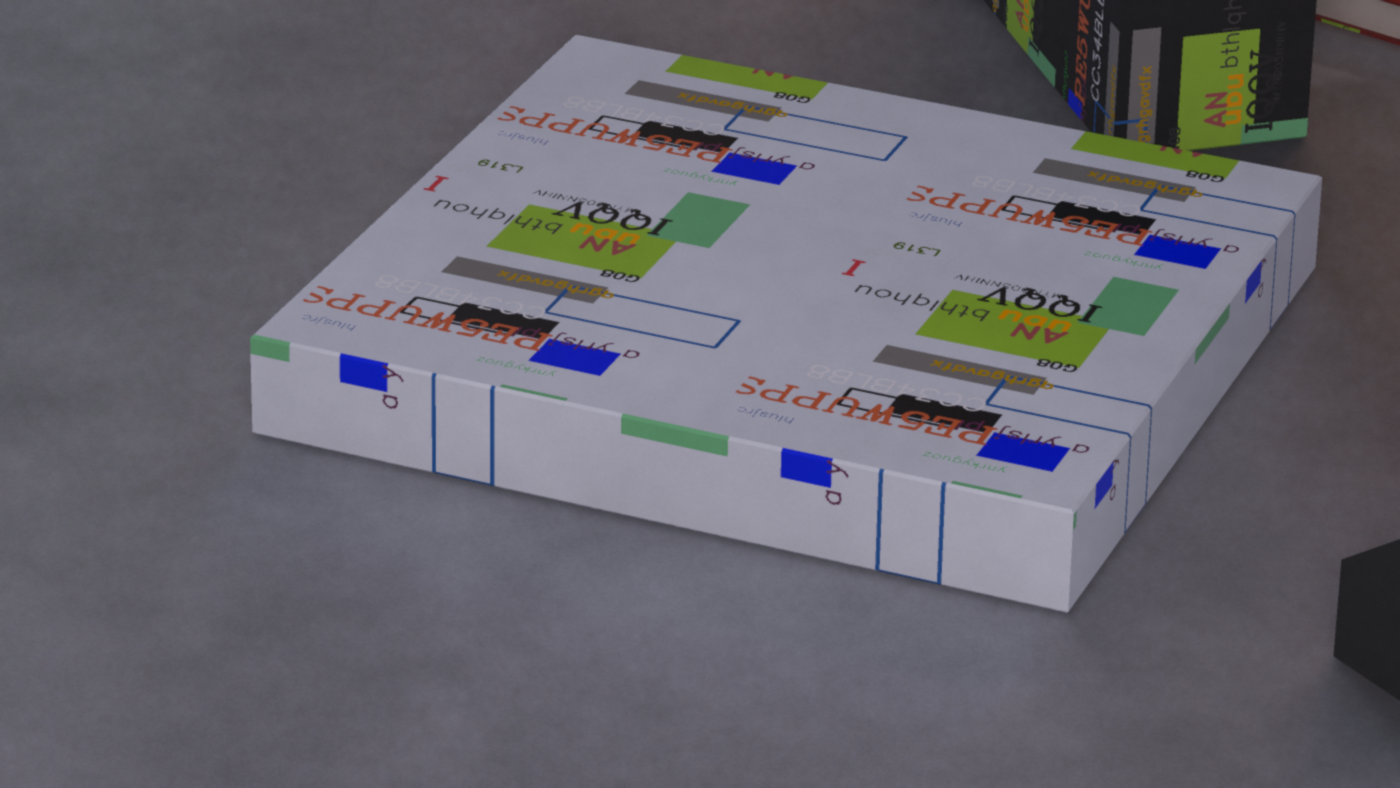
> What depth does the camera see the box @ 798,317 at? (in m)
1.39
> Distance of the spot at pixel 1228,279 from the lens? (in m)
1.42
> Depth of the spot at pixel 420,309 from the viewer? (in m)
1.39
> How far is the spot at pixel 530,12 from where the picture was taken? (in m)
1.62
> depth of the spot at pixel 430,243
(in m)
1.43
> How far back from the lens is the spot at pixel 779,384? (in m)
1.36
